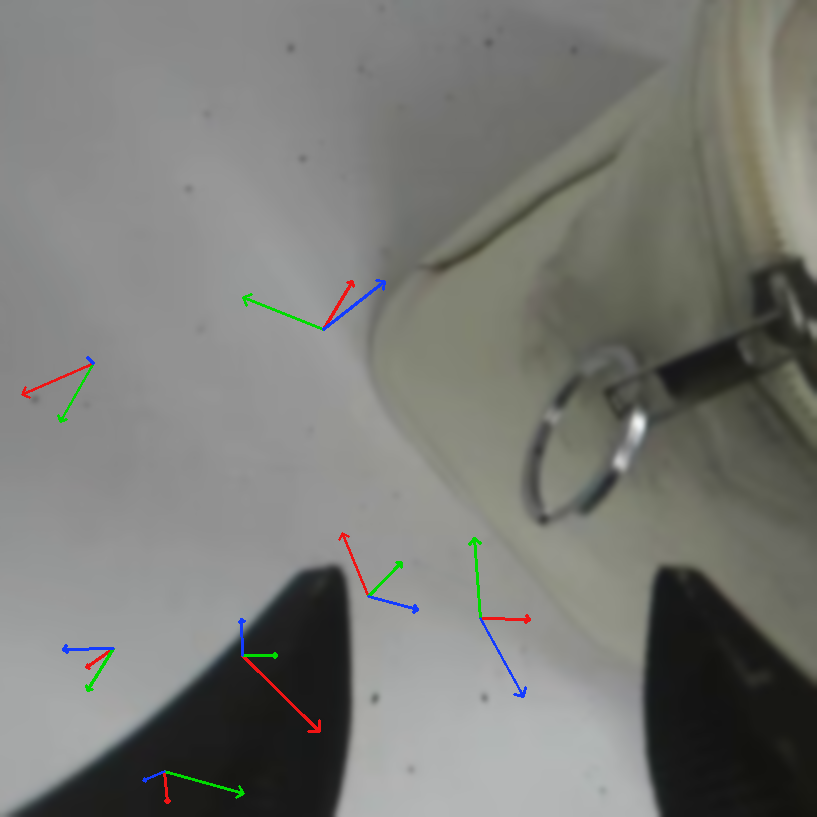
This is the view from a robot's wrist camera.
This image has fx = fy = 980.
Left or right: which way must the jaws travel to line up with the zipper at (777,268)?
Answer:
Right.
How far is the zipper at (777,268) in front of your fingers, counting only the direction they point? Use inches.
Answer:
1.2 inches.
